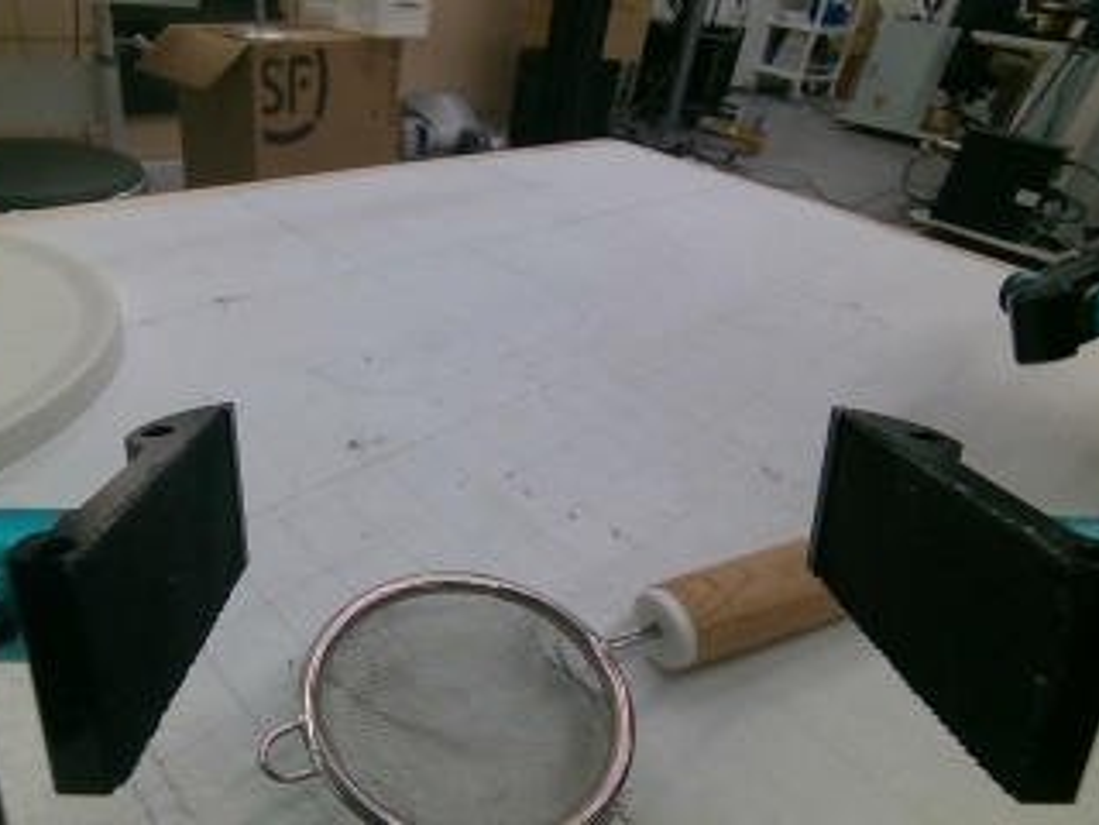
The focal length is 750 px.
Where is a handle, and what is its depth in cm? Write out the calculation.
Location: (726, 610)
Endpoints: (724, 565), (751, 646)
Size in the image = √((751 - 724)² + (646 - 565)²) = 85 px
True size ≈ 2.1 cm
Distance = focal length · true size / size in the image = 750 · 2.1 / 85 = 18.5 cm
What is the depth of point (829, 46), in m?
4.988
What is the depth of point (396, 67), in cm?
197.3
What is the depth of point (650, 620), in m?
0.189
